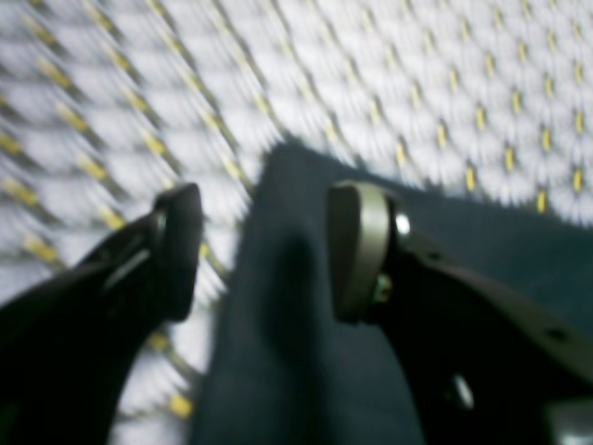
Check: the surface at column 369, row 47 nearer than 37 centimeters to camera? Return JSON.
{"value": true}
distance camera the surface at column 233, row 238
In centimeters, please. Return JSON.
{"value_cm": 14.5}
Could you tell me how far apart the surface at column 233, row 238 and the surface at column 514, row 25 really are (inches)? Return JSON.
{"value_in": 8.8}
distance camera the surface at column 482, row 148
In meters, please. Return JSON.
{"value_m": 0.187}
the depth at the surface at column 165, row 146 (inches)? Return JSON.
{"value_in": 6.0}
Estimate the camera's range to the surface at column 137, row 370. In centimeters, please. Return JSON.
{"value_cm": 12.2}
